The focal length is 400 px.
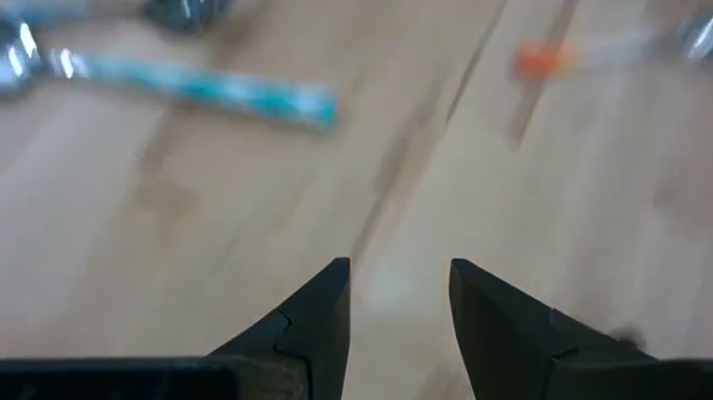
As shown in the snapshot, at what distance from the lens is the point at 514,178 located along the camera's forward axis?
8.93 inches

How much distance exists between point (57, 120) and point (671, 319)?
1.124 feet

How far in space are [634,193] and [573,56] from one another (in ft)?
0.310

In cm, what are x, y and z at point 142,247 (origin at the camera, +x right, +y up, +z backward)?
(-10.0, -2.2, -18.8)

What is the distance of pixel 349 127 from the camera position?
0.218m

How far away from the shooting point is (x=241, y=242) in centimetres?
19.5

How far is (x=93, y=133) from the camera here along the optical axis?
196 millimetres

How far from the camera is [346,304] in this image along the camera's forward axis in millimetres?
88

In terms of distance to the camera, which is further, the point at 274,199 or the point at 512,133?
the point at 512,133

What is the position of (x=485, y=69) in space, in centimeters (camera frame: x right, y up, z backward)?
(7.8, 7.9, -24.1)

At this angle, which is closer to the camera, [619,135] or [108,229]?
[108,229]

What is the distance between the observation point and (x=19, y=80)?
19.2cm

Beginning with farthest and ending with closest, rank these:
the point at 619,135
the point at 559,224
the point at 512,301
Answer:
the point at 619,135 → the point at 559,224 → the point at 512,301

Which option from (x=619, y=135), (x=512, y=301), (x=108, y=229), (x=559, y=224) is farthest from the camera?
(x=619, y=135)

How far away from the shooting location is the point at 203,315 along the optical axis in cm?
18.5

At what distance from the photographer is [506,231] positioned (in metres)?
0.218

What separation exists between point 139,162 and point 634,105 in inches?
11.56

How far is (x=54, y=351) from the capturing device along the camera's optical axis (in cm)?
17.3

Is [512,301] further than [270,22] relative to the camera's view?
No

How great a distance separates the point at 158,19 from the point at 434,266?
7.52 inches

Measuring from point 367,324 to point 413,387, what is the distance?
37 mm

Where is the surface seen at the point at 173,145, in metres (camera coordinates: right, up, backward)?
(-0.091, 0.027, -0.201)

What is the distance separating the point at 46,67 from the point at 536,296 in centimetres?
27.6
